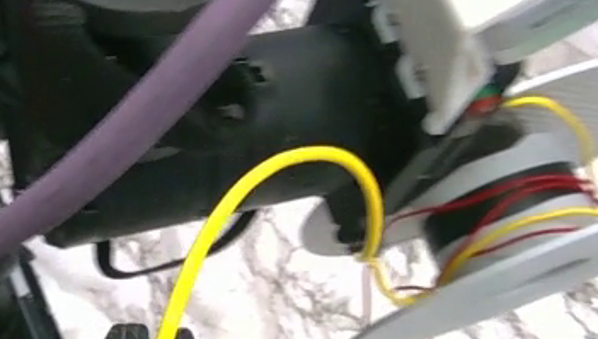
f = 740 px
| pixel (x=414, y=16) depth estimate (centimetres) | 20.2 |
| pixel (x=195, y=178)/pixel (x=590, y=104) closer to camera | pixel (x=195, y=178) |
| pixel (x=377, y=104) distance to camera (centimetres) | 23.7 |
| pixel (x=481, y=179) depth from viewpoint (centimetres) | 33.7 |
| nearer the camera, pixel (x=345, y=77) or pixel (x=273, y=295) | pixel (x=345, y=77) |
